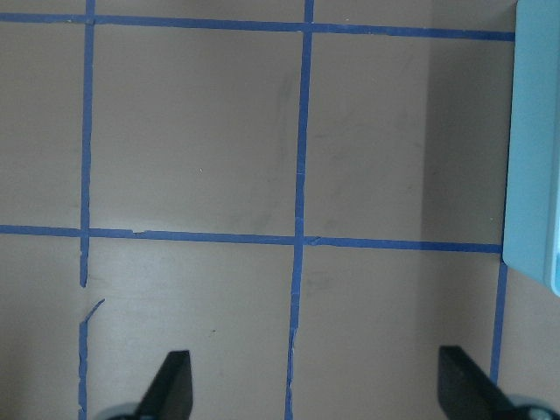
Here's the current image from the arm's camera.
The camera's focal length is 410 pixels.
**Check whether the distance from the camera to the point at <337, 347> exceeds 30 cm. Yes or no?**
Yes.

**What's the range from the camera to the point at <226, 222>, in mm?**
Approximately 468 mm.

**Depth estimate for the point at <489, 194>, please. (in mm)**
Approximately 464 mm.

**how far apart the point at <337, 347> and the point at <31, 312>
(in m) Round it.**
Approximately 0.36 m.

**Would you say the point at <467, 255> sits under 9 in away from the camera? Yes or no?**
No.

